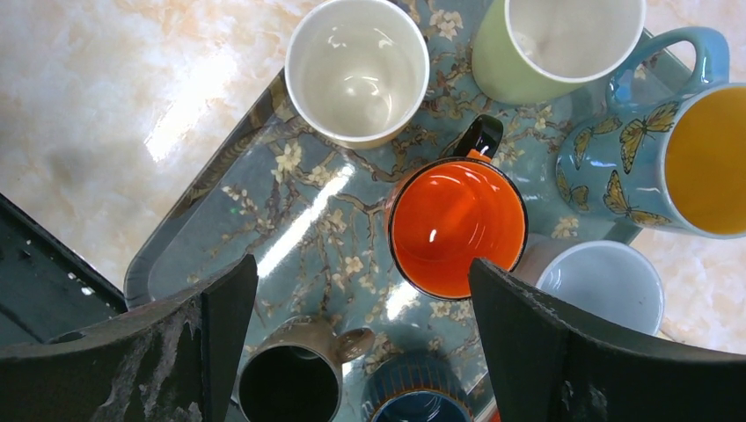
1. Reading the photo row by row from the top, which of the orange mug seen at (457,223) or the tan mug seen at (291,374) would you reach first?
the orange mug
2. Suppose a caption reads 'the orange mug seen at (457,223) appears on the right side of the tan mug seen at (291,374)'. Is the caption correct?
yes
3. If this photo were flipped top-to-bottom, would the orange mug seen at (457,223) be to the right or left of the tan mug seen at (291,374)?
right
